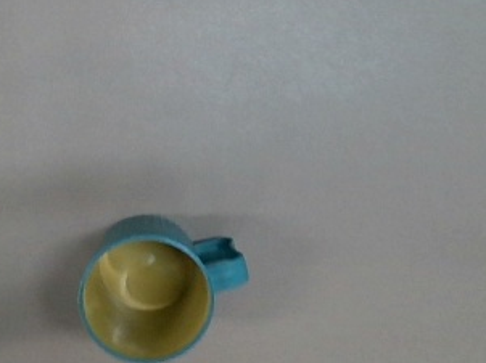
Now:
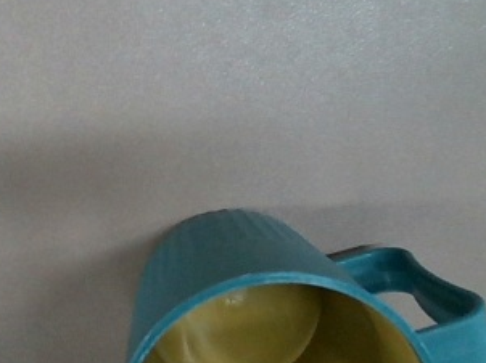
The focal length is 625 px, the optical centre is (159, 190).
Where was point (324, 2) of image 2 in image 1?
[197, 112]
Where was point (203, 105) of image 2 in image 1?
[135, 160]
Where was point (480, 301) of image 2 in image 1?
[241, 256]
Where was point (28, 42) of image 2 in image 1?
[48, 124]
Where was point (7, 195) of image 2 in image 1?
[32, 200]
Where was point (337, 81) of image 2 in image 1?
[203, 151]
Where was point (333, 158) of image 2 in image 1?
[200, 190]
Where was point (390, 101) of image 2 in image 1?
[230, 163]
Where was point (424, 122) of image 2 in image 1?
[247, 174]
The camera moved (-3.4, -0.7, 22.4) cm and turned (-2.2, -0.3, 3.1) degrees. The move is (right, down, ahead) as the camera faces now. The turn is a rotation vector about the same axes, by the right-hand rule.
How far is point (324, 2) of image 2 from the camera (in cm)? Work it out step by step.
Match in image 1: (197, 112)
Lens distortion: small
Corrected for the turn = (197, 112) rotated by (2.2, 0.3, -3.1) degrees = (196, 85)
Parallax in x = 196 - 324 = -128 px
Pixels from centre = 196 - 159 = 37 px
Depth = (focal length * move right - pixels from centre * move ahead) / parallax = (625 * (-3.4) - 37 * 22.4) / (-128) = (-2125 - 828.8) / (-128) = -2953.8 / (-128) = 23.1 cm
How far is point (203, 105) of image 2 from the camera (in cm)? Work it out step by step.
Match in image 1: (135, 160)
Lens distortion: small
Corrected for the turn = (135, 160) rotated by (2.2, 0.3, -3.1) degrees = (136, 137)
Parallax in x = 136 - 203 = -67 px
Pixels from centre = 136 - 159 = -23 px
Depth = (focal length * move right - pixels from centre * move ahead) / parallax = (625 * (-3.4) - (-23) * 22.4) / (-67) = (-2125 - (-515.2)) / (-67) = -1609.8 / (-67) = 24.0 cm
